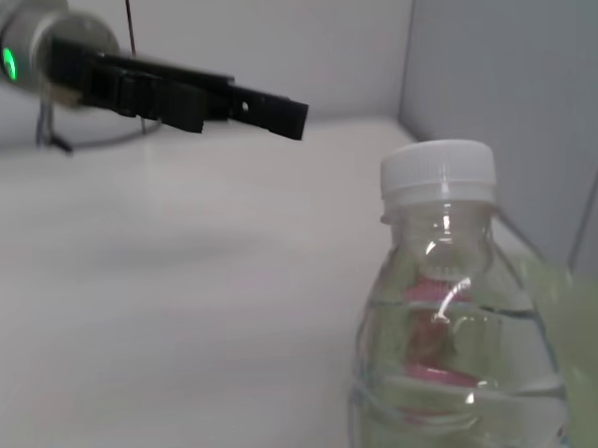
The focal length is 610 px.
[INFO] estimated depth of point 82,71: 365 mm
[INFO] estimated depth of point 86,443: 401 mm
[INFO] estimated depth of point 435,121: 785 mm
